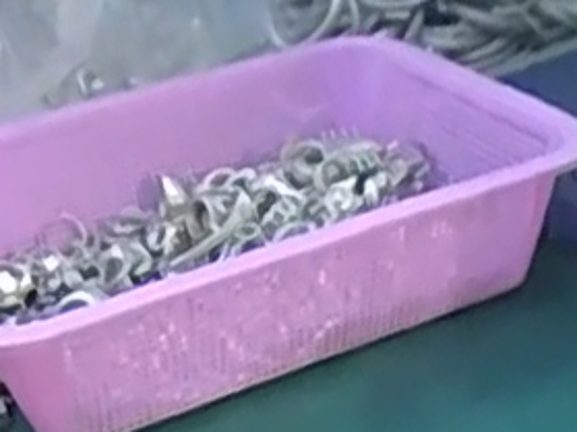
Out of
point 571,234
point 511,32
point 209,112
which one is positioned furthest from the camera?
point 511,32

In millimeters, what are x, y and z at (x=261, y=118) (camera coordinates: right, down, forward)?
(-16, -57, 716)

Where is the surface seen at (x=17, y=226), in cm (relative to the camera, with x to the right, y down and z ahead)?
(-15.3, 0.6, 68.7)

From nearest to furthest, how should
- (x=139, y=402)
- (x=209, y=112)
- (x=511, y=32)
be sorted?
(x=139, y=402) < (x=209, y=112) < (x=511, y=32)

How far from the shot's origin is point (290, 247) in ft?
1.59

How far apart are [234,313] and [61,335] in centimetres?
10.1

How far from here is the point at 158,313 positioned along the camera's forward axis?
0.51 m

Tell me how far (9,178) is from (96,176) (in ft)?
0.18

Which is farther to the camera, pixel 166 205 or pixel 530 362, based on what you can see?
pixel 166 205

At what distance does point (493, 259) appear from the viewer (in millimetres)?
563

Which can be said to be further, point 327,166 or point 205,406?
point 327,166

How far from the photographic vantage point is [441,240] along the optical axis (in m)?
0.55

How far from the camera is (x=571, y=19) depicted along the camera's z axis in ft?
2.56

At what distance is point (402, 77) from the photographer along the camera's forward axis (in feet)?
2.14

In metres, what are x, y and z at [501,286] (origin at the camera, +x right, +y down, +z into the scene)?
(0.101, 0.033, 0.576)

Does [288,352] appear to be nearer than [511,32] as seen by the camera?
Yes

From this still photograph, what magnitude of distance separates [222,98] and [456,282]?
20.1 cm

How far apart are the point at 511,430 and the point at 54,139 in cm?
29.0

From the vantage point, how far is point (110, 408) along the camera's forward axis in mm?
508

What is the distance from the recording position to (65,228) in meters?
0.64

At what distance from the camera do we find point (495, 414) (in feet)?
1.67

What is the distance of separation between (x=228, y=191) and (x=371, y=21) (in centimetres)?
19.7

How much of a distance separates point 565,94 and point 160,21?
0.34m
